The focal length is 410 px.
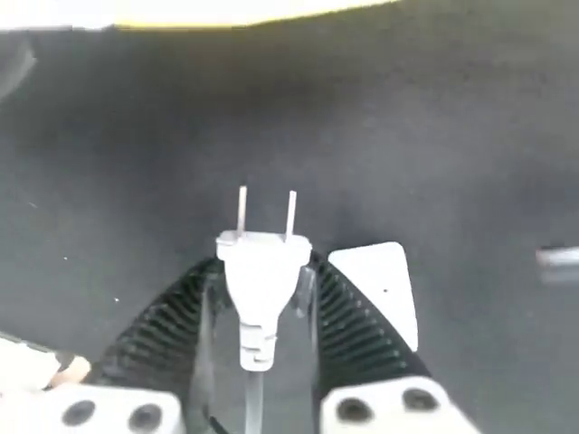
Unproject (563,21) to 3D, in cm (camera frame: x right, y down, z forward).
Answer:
(8.2, -5.6, 12.0)

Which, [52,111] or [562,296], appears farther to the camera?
[562,296]

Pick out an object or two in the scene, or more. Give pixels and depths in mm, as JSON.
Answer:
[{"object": "white two-prong plug", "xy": [263, 272], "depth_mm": 117}]

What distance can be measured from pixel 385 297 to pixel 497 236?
49 millimetres

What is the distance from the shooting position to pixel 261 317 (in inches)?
4.66

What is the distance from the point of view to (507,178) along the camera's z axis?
14.6 centimetres

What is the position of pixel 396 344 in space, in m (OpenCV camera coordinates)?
(0.025, 0.030, 0.092)

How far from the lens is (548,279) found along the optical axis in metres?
0.17

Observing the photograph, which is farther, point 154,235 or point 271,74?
point 154,235

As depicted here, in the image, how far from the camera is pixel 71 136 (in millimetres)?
151

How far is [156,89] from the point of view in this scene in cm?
14.0

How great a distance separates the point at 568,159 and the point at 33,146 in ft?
0.63

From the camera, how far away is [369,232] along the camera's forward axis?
163mm

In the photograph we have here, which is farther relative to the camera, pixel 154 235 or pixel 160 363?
pixel 154 235

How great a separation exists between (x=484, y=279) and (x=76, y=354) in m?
0.20

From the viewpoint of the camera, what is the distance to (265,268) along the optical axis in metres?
0.12

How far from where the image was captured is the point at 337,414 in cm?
7.3

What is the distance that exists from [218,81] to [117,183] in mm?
58
